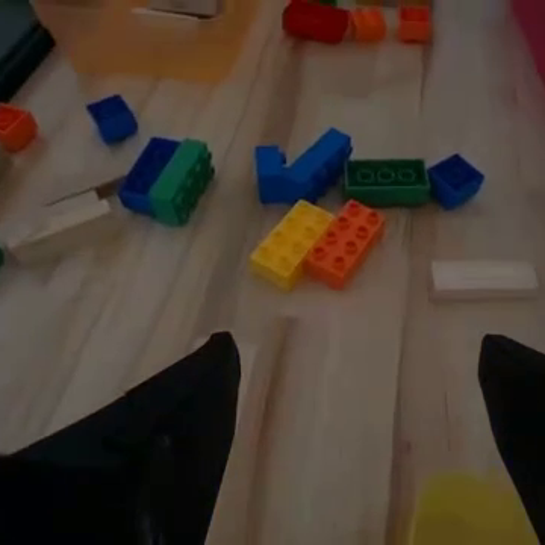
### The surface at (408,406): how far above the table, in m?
0.000

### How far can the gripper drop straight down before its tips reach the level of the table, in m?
0.195

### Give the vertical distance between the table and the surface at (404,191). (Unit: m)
0.019

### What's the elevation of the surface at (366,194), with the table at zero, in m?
0.017

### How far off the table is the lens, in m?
0.297

